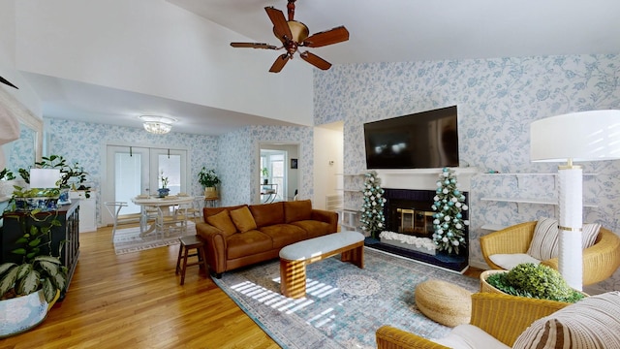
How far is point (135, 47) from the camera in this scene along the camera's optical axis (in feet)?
10.7

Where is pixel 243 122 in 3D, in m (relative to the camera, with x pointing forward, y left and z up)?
(5.24, 1.46, 1.14)

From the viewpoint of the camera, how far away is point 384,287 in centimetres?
274

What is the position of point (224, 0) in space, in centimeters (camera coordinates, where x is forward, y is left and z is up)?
(329, 119, 241)

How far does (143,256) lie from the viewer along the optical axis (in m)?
3.71

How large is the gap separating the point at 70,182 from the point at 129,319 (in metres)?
4.75

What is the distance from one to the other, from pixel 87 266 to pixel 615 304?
489 centimetres

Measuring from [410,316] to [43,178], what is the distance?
3837 millimetres

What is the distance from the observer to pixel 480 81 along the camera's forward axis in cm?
332

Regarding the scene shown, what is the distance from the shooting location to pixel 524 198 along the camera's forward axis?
9.81ft

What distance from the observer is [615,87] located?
8.19 ft

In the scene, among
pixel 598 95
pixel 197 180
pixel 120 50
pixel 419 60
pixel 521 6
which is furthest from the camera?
pixel 197 180

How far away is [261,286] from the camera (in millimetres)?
2764

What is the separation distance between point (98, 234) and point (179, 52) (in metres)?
4.16

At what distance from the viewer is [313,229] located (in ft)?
12.4

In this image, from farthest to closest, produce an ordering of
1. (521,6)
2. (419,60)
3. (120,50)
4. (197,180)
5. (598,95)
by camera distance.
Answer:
(197,180)
(419,60)
(120,50)
(598,95)
(521,6)

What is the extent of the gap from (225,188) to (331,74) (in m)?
4.16

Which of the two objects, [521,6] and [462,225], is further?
[462,225]

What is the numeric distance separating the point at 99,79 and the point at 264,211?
2.79 metres

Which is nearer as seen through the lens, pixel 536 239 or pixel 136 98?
pixel 536 239

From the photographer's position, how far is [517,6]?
2.16m

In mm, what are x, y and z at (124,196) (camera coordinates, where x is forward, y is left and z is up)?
(5938, 4638, -545)

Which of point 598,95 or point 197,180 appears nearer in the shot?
point 598,95
